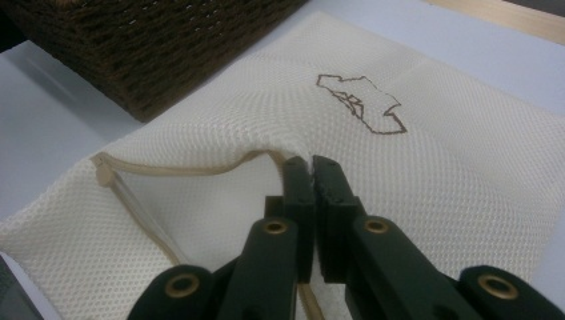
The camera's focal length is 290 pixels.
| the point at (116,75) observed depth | 9.6 in. |
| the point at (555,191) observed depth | 9.0 in. |
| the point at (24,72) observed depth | 13.5 in. |
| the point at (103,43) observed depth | 8.8 in. |
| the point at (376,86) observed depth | 11.5 in. |
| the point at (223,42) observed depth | 12.2 in. |
